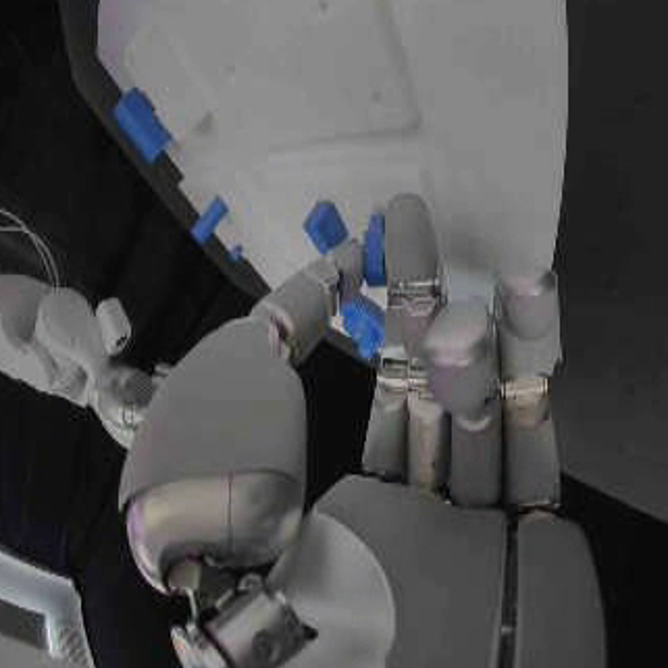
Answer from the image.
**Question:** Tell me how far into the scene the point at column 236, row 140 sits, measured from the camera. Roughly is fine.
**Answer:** About 161 mm.

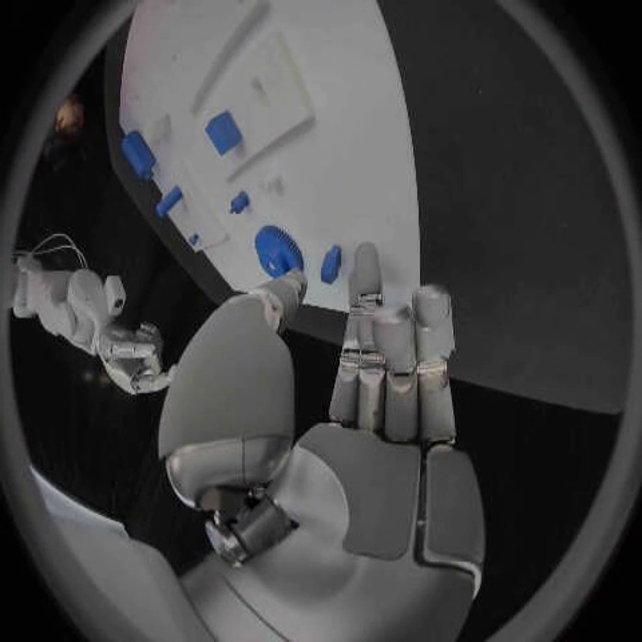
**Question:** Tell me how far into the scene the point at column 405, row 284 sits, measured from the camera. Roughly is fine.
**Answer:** About 154 mm.

